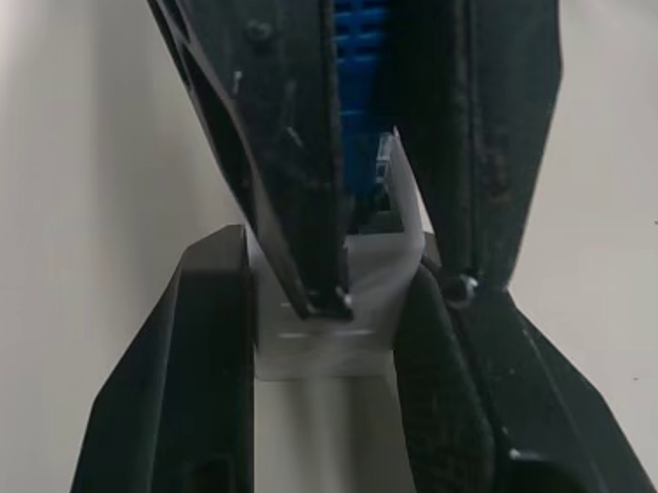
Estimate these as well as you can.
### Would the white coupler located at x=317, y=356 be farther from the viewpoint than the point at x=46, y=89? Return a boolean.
false

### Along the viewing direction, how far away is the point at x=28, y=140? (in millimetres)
approximately 128 millimetres

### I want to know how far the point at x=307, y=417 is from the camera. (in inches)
approximately 4 inches

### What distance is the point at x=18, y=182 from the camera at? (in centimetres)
approximately 12 centimetres

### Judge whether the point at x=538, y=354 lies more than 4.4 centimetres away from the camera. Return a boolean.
true

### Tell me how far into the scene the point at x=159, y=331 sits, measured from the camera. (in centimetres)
approximately 7 centimetres

